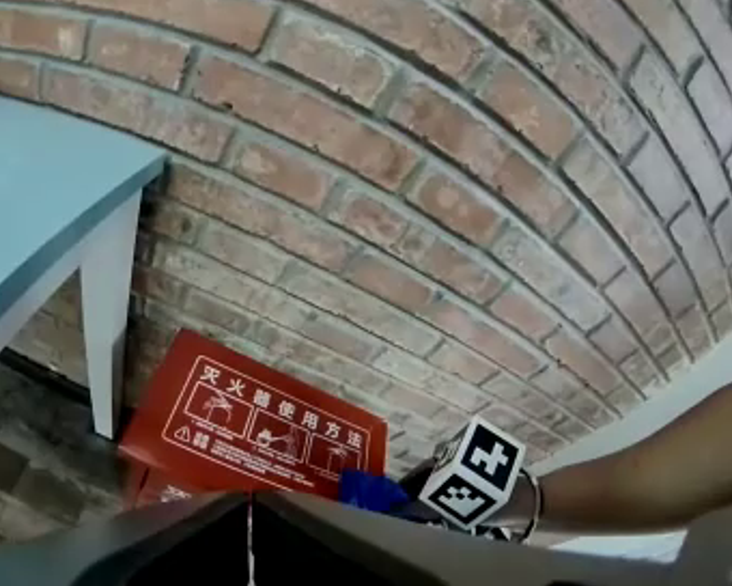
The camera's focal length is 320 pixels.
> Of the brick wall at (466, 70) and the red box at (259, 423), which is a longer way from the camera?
the red box
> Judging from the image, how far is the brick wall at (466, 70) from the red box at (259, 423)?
17.8 inches
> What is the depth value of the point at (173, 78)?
10.3 inches
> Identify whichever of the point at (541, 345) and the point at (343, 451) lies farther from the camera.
the point at (541, 345)
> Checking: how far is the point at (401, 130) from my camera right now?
12.6 inches
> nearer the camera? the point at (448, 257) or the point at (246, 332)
the point at (448, 257)
